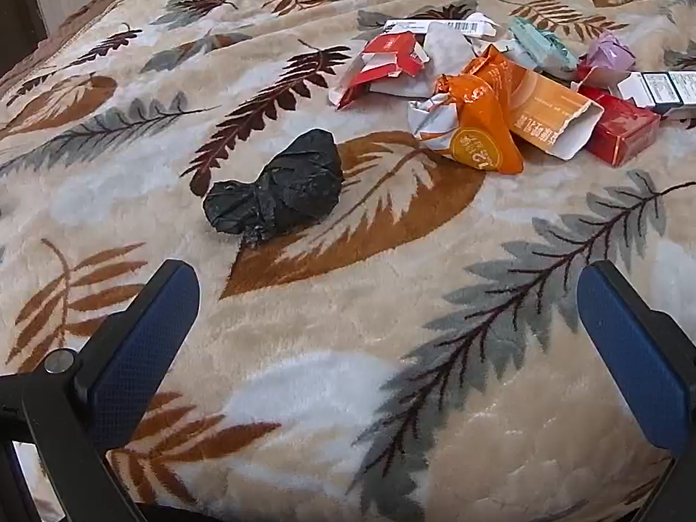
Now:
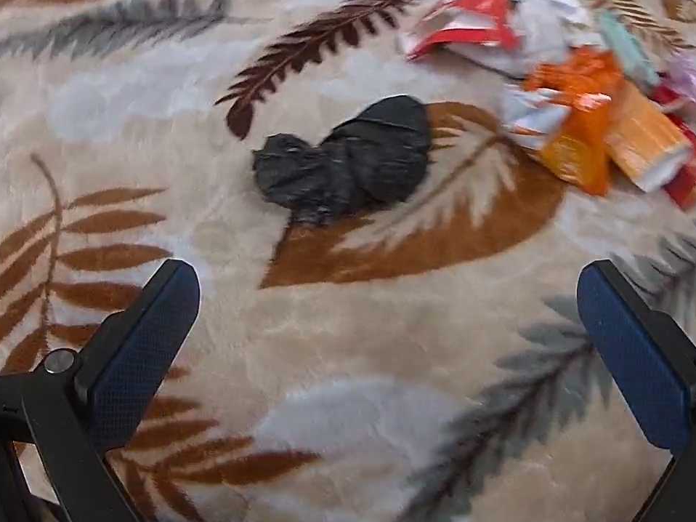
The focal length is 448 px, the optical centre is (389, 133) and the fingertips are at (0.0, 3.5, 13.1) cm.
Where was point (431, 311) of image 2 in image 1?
[359, 293]
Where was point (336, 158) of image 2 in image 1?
[261, 186]
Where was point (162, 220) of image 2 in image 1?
[144, 264]
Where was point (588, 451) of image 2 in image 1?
[537, 395]
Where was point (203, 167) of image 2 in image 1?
[173, 222]
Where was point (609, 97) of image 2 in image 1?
[489, 84]
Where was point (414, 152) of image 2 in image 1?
[322, 168]
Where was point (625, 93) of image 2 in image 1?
[527, 80]
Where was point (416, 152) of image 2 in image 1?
[324, 168]
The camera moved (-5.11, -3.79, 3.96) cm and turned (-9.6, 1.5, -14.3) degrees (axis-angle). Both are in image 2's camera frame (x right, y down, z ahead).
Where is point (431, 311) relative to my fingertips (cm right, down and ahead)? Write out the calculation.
In image 1: (359, 293)
Lens distortion: small
Without the rotation = (359, 293) rotated by (9.6, -1.5, 14.3) degrees = (321, 200)
Parallax in y = 200 - 311 = -111 px
Pixels from centre = 200 - 133 = 67 px
Depth = (focal length × move down - pixels from centre × move ahead) / parallax = (448 × (-3.79) - 67 × 3.96) / (-111) = (-1697.92 - 265.32) / (-111) = -1963.24 / (-111) = 17.7 cm
Right of the camera ≈ 1.7 cm
Down from the camera ≈ 7.5 cm
Offset = (right, down, depth) - fingertips = (1.7, 7.5, 17.7) - (0.0, 3.5, 13.1) = (1.7, 4.0, 4.6) cm
Between the fingers? no
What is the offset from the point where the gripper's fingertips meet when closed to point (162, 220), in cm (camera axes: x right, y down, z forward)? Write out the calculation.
In image 1: (144, 264)
Lens distortion: large, but it mostly cancels out here
Without the rotation = (144, 264) rotated by (9.6, -1.5, 14.3) degrees = (119, 123)
Parallax in y = 123 - 220 = -97 px
Pixels from centre = 123 - 133 = -10 px
Depth = (focal length × move down - pixels from centre × move ahead) / parallax = (448 × (-3.79) - (-10) × 3.96) / (-97) = (-1697.92 - (-39.6)) / (-97) = -1658.32 / (-97) = 17.1 cm
Right of the camera ≈ -9.7 cm
Down from the camera ≈ 3.7 cm
Offset = (right, down, depth) - fingertips = (-9.7, 3.7, 17.1) - (0.0, 3.5, 13.1) = (-9.7, 0.2, 4.0) cm
Between the fingers? no
